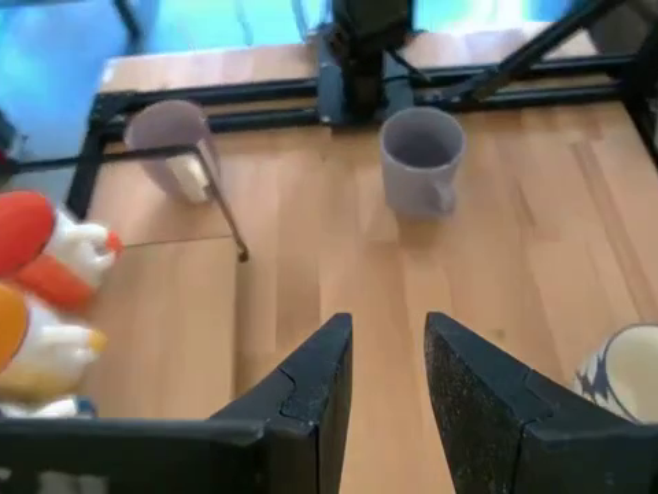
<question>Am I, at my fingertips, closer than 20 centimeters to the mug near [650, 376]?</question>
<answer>No.</answer>
